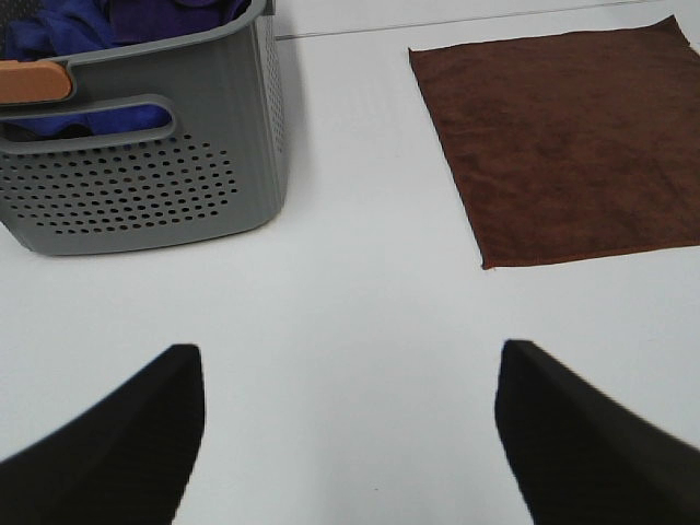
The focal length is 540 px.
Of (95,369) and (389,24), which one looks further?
(389,24)

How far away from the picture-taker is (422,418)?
0.369m

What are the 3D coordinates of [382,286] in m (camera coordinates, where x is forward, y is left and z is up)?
(0.441, -0.028, -0.039)

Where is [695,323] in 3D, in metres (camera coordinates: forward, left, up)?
(0.410, -0.261, -0.064)

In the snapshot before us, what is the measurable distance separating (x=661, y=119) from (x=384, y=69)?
0.300 m

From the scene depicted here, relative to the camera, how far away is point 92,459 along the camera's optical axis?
74mm

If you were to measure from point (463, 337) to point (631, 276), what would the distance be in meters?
0.151

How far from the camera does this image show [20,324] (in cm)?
42.9

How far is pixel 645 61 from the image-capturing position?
628 mm

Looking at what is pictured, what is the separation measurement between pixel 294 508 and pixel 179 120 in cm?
26.0

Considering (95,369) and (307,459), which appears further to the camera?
(95,369)

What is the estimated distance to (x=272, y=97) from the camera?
0.446 m

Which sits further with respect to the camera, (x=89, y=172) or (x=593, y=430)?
(x=89, y=172)

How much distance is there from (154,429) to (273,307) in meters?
0.340

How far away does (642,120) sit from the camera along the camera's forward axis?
1.836 ft

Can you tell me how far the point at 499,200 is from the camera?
19.55 inches

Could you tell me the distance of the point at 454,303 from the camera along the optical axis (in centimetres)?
42.7

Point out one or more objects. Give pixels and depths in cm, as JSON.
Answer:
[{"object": "purple cloth", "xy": [66, 27], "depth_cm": 48.9}, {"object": "grey perforated basket", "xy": [164, 164], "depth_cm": 39.1}]
